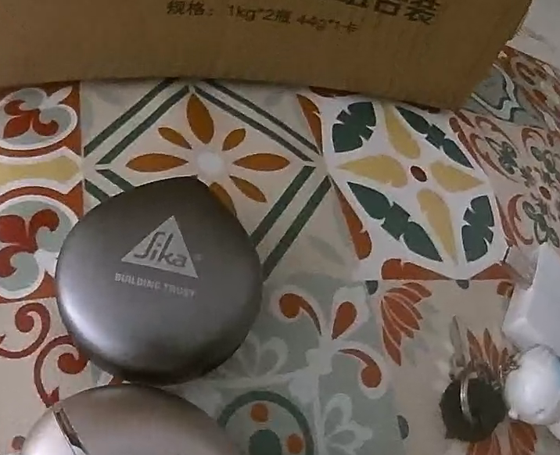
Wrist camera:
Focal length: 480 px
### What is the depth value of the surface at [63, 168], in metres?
0.152

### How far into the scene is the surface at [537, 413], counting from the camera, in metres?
0.134

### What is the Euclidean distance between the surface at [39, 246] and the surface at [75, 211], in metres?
0.017

